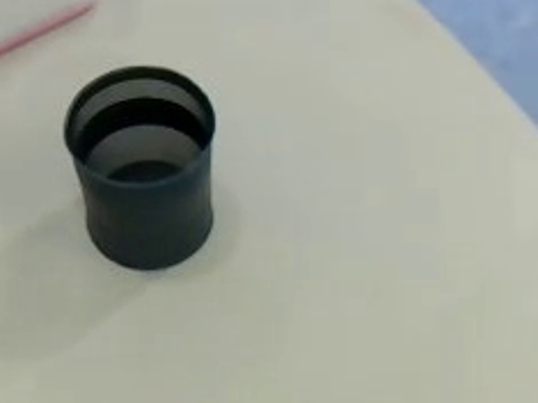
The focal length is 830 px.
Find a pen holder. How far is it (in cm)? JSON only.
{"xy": [138, 124], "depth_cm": 49.5}
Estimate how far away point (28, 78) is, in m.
0.59
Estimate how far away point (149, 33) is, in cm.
60.3
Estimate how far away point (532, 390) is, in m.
0.47
